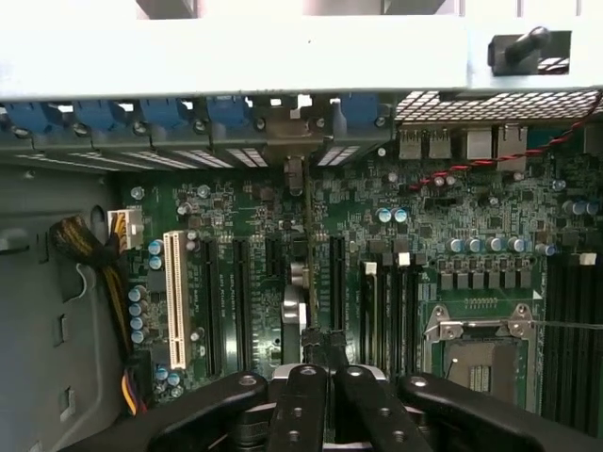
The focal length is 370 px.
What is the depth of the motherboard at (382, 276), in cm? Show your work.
True size ≈ 27.5 cm
Edges: (129, 281), (547, 274)
Size in pixels = √((547 − 129)² + (281 − 274)²) = 418 px
Distance = focal length × true size / size in pixels = 370 × 27.5 / 418 = 24.3 cm
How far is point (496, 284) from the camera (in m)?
0.23
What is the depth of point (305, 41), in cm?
8.3
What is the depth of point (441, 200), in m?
0.23
